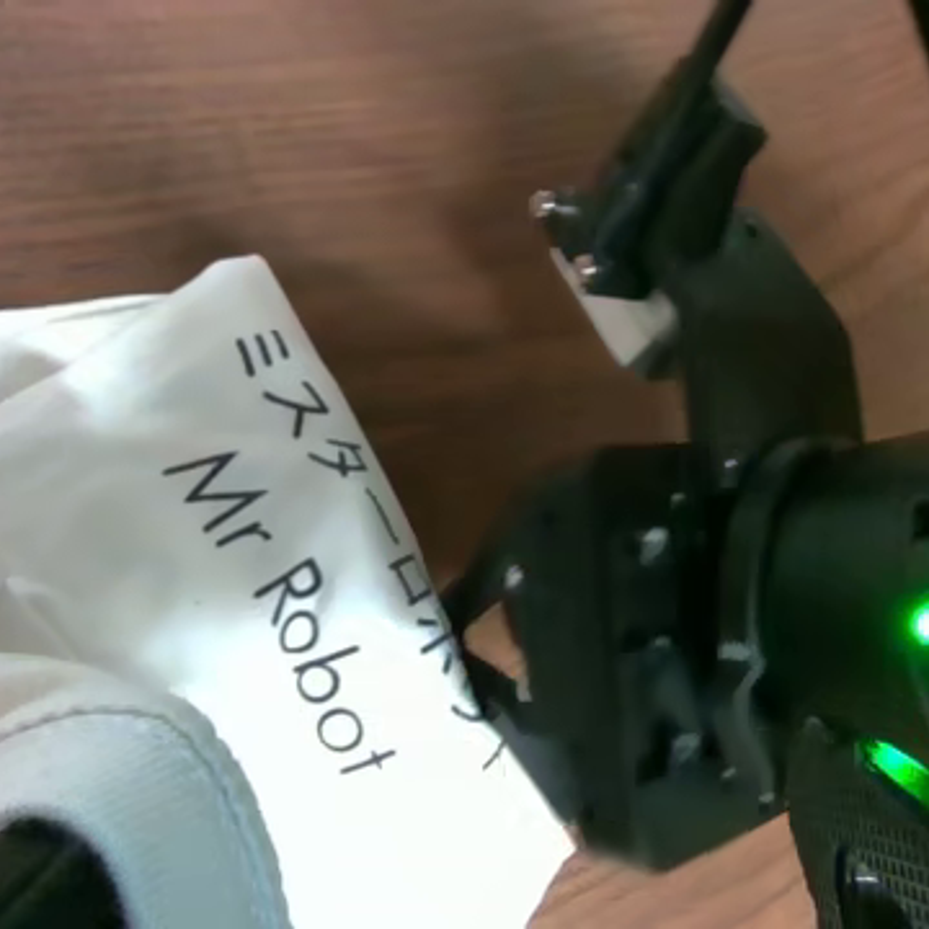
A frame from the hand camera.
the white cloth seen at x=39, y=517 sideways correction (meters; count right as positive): -0.095
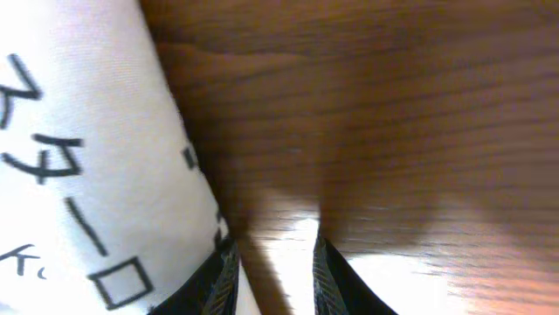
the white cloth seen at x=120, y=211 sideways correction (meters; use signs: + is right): -0.038
